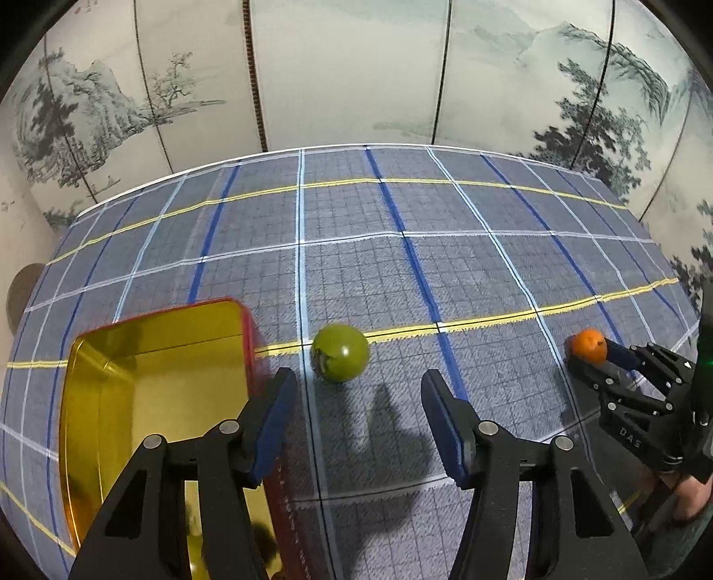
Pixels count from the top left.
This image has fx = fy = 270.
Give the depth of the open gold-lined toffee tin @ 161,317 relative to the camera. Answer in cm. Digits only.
15.4
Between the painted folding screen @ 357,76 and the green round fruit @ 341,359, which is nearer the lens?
green round fruit
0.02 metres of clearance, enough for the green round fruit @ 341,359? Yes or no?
no
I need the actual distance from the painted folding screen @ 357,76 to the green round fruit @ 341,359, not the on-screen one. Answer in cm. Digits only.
70.8
